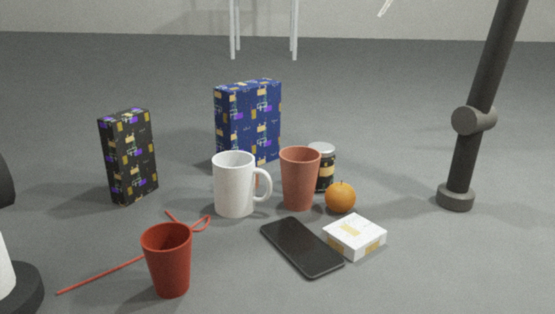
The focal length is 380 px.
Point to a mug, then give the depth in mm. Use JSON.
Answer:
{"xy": [236, 184], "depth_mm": 685}

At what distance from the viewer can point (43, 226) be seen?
2.227 ft

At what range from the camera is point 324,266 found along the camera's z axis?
582 mm

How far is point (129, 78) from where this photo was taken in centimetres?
177.7

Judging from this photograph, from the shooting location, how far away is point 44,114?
4.138 ft

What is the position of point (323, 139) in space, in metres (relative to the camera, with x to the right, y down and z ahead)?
(0.135, -0.051, 1.098)

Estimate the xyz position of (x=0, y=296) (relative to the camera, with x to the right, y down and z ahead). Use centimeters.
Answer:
(-34.8, 17.5, 47.2)

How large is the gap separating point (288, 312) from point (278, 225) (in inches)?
7.61

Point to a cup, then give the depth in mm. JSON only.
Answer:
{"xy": [299, 176], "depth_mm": 697}

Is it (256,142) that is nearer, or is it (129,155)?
(129,155)

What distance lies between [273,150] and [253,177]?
24.5 cm

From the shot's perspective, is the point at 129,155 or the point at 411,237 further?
the point at 129,155

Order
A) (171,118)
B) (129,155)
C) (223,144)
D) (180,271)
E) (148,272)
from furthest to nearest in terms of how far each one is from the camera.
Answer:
(171,118) → (223,144) → (129,155) → (148,272) → (180,271)

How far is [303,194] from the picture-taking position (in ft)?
2.359

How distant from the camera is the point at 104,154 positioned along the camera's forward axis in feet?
2.333

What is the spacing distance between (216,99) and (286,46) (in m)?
2.152

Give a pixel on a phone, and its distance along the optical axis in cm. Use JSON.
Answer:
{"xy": [302, 248], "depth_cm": 62.2}

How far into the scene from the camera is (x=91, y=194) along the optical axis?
784mm

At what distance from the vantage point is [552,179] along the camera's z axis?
0.891 meters

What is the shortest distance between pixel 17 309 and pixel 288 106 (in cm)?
106.6

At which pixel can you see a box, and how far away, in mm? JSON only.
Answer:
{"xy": [128, 154], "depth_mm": 719}
